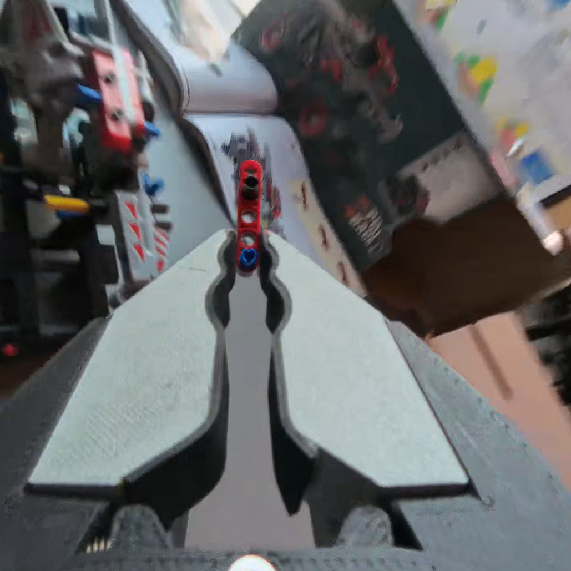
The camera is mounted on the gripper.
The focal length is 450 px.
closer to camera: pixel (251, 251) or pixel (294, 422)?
Pixel (294, 422).

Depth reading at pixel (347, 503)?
6.9 cm.

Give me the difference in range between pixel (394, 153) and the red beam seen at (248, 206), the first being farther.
22.3 cm.

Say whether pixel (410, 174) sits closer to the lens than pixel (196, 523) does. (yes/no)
No.

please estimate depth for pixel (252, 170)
15.4 cm.

